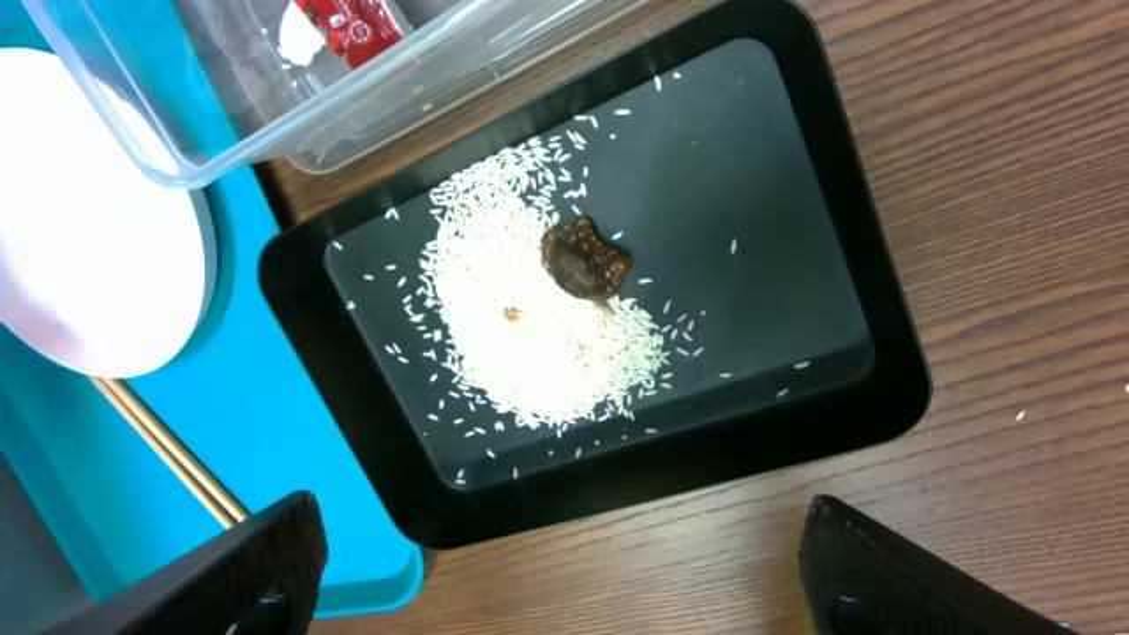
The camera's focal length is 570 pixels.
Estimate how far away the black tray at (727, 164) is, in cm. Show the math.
Actual size ≈ 19.4 cm
Edges: (522, 108), (652, 498)
Size in pixels = sqrt((652 - 522)^2 + (498 - 108)^2) = 411 px
Distance = focal length * actual size / size in pixels = 570 * 19.4 / 411 = 26.9 cm
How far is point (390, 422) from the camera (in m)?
0.329
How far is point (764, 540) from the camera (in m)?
0.311
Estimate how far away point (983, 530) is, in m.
0.282
